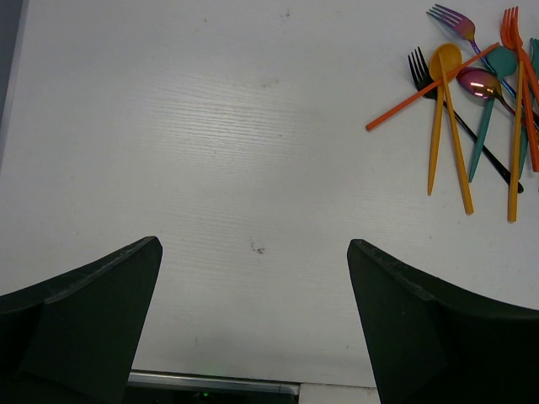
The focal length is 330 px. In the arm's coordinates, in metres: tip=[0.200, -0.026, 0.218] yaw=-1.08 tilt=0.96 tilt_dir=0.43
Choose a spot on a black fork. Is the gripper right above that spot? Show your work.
Black fork: at (422, 77)
Going straight down, the gripper lands at: (244, 238)
Offset right in the image: about 0.205 m
Offset up in the image: about 0.185 m
Image right, in the arm's axes = (cos(yaw), sin(yaw)) = (cos(-1.08), sin(-1.08)) = (0.471, -0.882)
Image up, in the arm's axes = (-sin(yaw), cos(yaw)) = (0.882, 0.471)
Move = offset right * image right + offset up * image up = 0.205 * (0.471, -0.882) + 0.185 * (0.882, 0.471) = (0.260, -0.094) m
New position = tip + move = (0.200, -0.026) + (0.260, -0.094) = (0.460, -0.120) m
Distance to move = sqrt(0.260^2 + (-0.094)^2) = 0.276 m
Lined up (within 0.02 m)? 0.276 >= 0.02, so no
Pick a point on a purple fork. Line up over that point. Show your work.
Purple fork: at (453, 20)
Going straight down, the gripper lands at: (244, 238)
Offset right in the image: about 0.242 m
Offset up in the image: about 0.254 m
Image right, in the arm's axes = (cos(yaw), sin(yaw)) = (cos(-1.08), sin(-1.08)) = (0.471, -0.882)
Image up, in the arm's axes = (-sin(yaw), cos(yaw)) = (0.882, 0.471)
Move = offset right * image right + offset up * image up = 0.242 * (0.471, -0.882) + 0.254 * (0.882, 0.471) = (0.338, -0.094) m
New position = tip + move = (0.200, -0.026) + (0.338, -0.094) = (0.538, -0.120) m
Distance to move = sqrt(0.338^2 + (-0.094)^2) = 0.351 m
Lined up to begin with (within 0.02 m)? 0.351 >= 0.02, so no
